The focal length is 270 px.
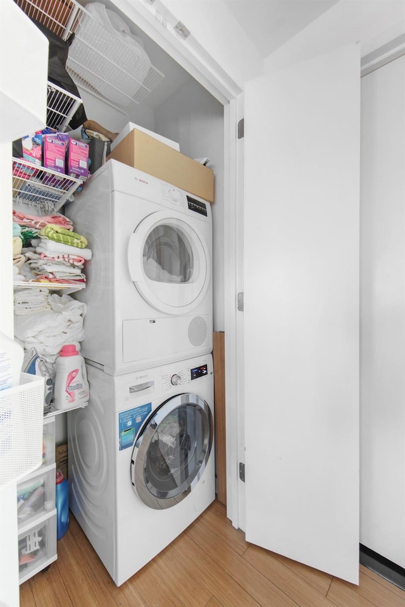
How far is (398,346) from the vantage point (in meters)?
1.18

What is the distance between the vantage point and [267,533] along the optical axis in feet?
4.29

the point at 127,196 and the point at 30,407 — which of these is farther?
the point at 127,196

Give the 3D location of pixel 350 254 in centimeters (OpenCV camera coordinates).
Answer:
(62, -21, 113)

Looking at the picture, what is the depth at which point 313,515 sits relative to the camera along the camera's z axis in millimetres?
1212

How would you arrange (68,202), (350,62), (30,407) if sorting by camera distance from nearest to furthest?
(30,407) → (350,62) → (68,202)

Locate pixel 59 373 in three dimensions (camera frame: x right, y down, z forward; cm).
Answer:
(-65, 32, 123)

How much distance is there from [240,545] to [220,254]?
5.07ft

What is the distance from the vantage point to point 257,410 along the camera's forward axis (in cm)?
134

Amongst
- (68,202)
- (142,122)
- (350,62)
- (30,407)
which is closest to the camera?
(30,407)

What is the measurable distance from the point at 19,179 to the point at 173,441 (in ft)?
4.70

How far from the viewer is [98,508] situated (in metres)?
1.25

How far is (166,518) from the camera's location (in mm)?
1312

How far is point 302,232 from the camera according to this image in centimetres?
122

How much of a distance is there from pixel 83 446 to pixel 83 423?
0.42 feet

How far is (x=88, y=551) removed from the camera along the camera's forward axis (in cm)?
130

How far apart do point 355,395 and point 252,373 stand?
1.48 feet

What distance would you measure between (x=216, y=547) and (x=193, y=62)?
2.32 metres

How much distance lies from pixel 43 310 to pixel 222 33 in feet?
5.22

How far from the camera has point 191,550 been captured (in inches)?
51.9

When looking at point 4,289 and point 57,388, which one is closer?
point 4,289

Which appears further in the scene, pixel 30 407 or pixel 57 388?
pixel 57 388

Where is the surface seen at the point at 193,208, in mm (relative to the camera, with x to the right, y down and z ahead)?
(-51, -533, 1502)
